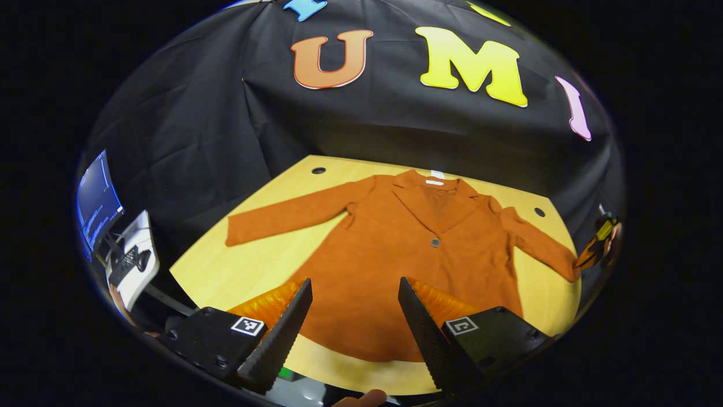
1. Who is nearer to the camera, the wooden worktop seen at (233,272) or the spot at (371,216)?
(1) the wooden worktop seen at (233,272) (2) the spot at (371,216)
(1)
2. Would the rust-orange jacket seen at (394,272) be more than 20 cm from the camera in this shot?
(1) No (2) Yes
(2)
3. What distance separates the spot at (291,122) from the camera?
(1) 139.0 cm (2) 67.0 cm
(2)
4. How far into the scene is the spot at (267,223), counting from the camera?
(1) 42.2 cm (2) 20.1 cm (3) 61.1 cm (4) 29.1 cm
(1)
5. Depth estimate for the spot at (315,142), please.
(1) 49.9 cm (2) 71.4 cm
(2)
